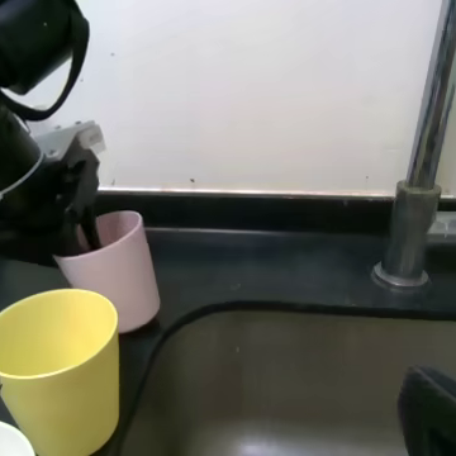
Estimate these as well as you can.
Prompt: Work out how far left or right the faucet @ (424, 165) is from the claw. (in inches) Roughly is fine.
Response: For the faucet @ (424, 165): 7 in to the right.

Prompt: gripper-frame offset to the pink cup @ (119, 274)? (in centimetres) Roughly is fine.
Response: In the tool frame, the offset from the fingertips to the pink cup @ (119, 274) is 6 cm to the left, 10 cm down and 18 cm forward.

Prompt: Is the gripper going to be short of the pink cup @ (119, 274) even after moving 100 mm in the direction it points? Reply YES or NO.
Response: YES

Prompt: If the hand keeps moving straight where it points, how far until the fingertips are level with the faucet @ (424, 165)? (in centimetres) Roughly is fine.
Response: Estimated 27 cm.

